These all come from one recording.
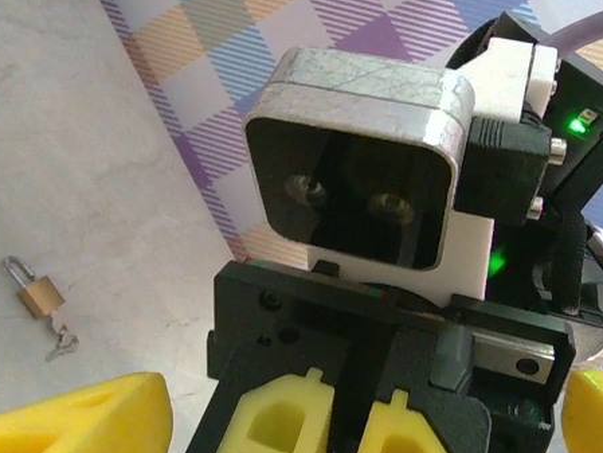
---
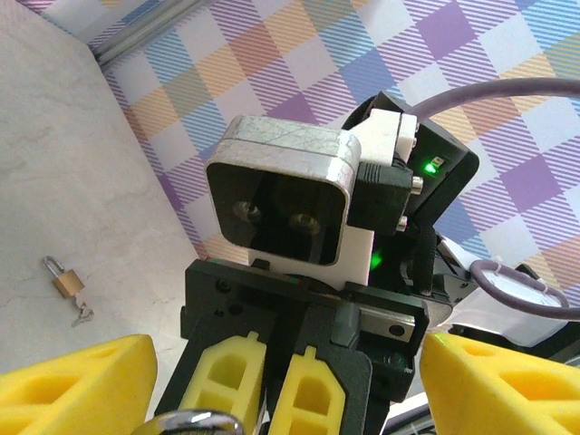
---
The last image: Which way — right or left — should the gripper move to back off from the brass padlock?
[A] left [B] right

B

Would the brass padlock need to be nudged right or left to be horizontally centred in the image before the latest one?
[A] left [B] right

B

